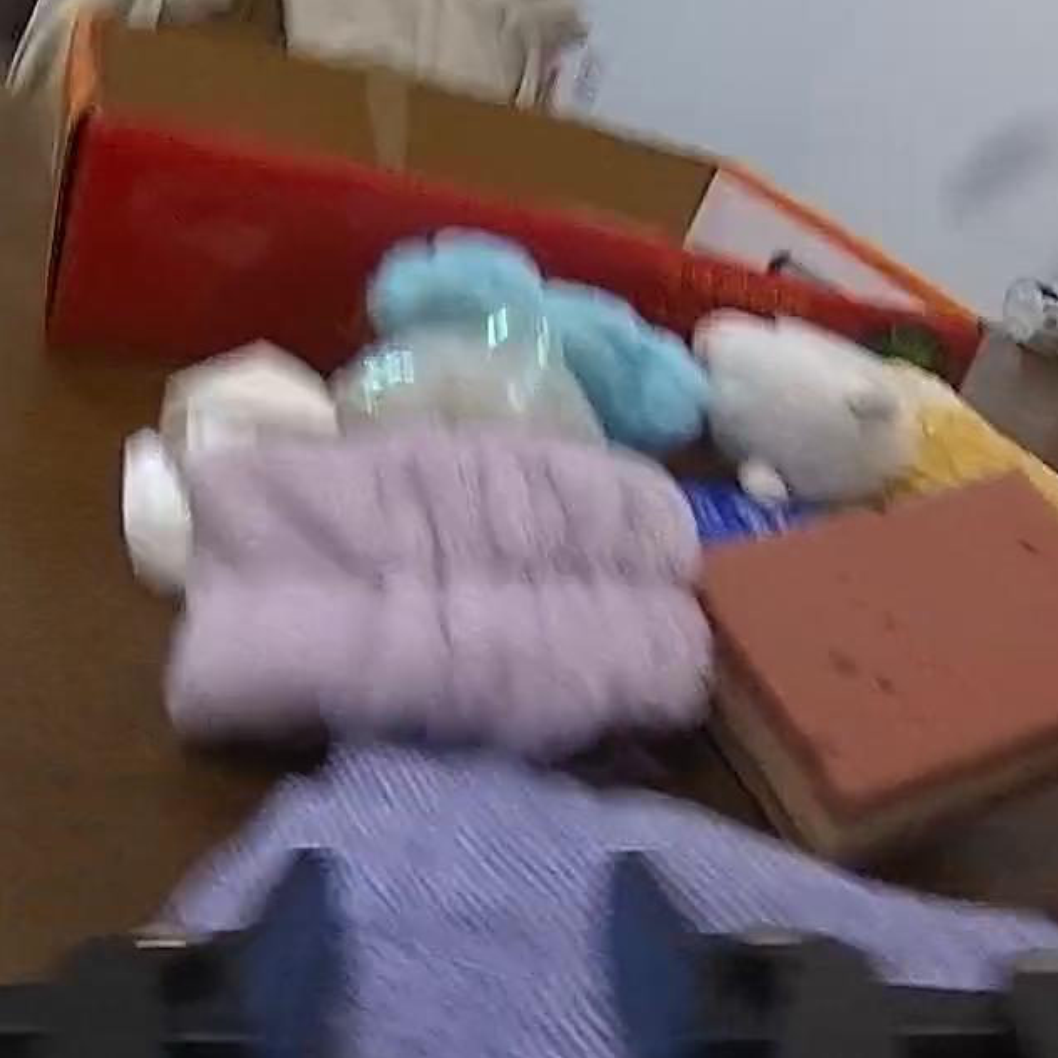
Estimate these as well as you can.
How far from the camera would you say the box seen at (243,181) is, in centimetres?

Estimated at 32.8 centimetres.

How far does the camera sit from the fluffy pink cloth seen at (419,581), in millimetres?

The depth is 217 millimetres.

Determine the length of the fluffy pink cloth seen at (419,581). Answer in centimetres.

around 9.5 centimetres

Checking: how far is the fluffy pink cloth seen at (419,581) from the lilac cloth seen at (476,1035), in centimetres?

That's roughly 8.5 centimetres.

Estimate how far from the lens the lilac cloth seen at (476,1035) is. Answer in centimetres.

Maybe 15.7 centimetres.

